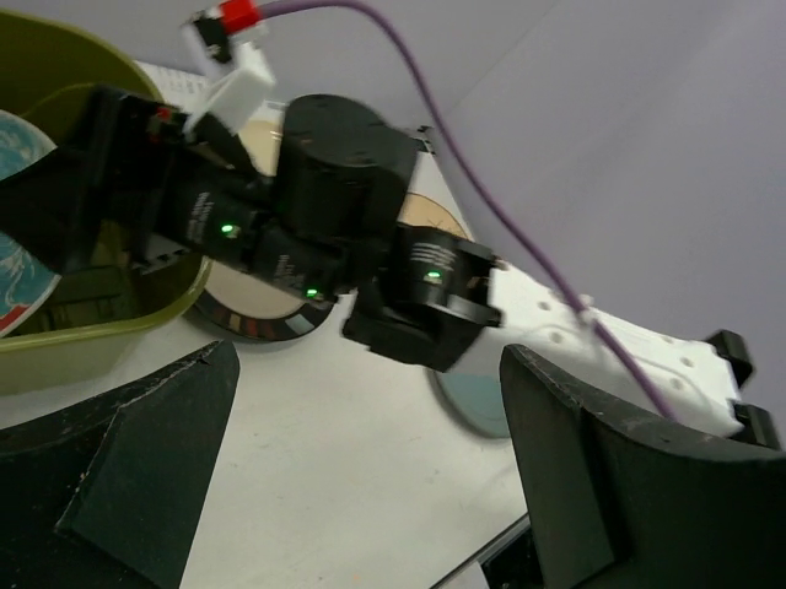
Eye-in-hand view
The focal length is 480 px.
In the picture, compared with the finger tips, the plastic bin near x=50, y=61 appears higher.
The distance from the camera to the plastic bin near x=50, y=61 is 399 millimetres.
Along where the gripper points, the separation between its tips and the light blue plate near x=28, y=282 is 152 millimetres.
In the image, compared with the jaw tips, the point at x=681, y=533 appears lower.
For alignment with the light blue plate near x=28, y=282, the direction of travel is left.
